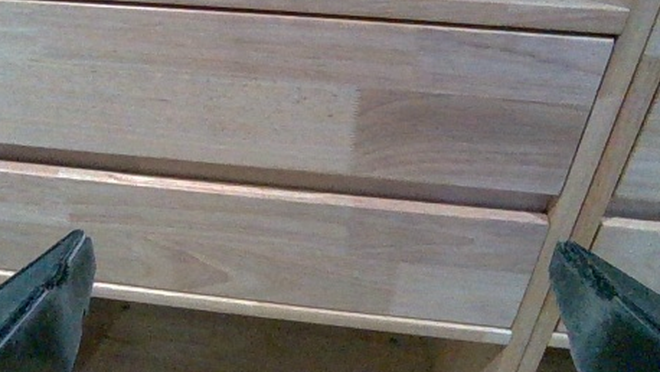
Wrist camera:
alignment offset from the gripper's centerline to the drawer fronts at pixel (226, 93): left: 0.039 m, down: 0.118 m
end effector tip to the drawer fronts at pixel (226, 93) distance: 0.335 m
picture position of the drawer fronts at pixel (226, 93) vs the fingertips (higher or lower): higher
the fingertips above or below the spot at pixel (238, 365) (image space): above
